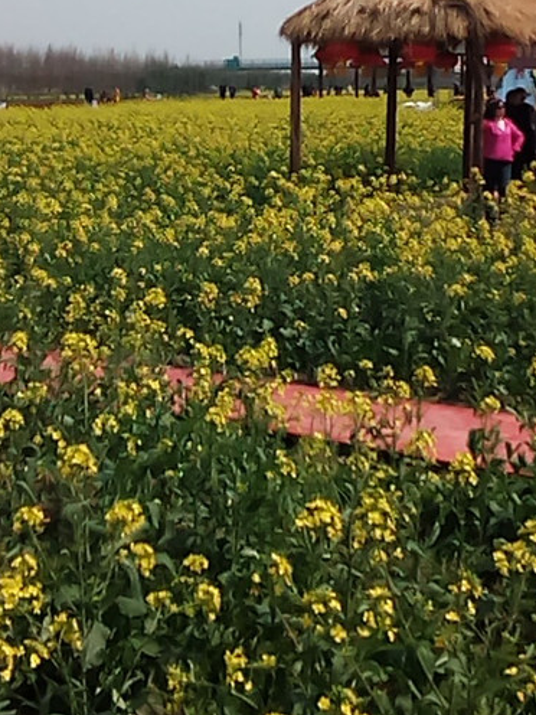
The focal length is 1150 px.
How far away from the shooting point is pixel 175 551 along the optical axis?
3.90 meters

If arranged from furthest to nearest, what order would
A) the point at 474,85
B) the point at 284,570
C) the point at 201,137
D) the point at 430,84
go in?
the point at 430,84 → the point at 201,137 → the point at 474,85 → the point at 284,570

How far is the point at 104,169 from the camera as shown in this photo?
13.8 metres

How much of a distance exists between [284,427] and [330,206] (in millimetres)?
6322

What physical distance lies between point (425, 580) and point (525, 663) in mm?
499

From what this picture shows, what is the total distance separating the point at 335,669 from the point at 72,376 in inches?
97.1

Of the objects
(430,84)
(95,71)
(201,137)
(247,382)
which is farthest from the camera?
(95,71)

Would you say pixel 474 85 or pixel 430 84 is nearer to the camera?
pixel 474 85

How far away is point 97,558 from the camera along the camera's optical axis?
12.1 ft

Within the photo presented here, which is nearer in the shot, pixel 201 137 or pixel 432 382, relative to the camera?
pixel 432 382

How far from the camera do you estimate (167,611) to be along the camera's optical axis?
11.1 ft

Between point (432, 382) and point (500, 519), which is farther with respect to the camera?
point (432, 382)

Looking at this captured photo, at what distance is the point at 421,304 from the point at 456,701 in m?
3.78

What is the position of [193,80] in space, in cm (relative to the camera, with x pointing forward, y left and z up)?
(6840, 453, 1685)

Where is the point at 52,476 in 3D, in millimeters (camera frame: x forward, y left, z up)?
(4551, 836, -454)

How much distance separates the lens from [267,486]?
13.3 ft

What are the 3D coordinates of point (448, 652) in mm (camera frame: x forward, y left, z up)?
(3239, -494, -795)

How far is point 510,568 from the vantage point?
3272mm

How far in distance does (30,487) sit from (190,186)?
8.24m

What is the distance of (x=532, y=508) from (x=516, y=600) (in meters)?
0.87

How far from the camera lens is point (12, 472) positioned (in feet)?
14.0

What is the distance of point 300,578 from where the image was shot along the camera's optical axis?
3562mm

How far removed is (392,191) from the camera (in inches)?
487
